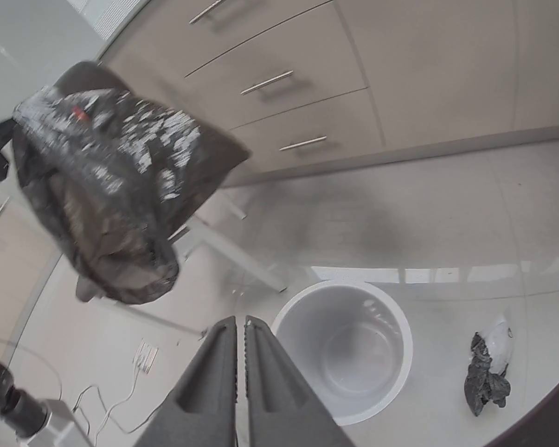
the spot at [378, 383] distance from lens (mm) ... 483
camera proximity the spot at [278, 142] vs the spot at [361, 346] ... spot at [361, 346]
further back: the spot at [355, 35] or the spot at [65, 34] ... spot at [65, 34]
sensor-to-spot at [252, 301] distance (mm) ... 760
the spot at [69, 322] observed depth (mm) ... 1125
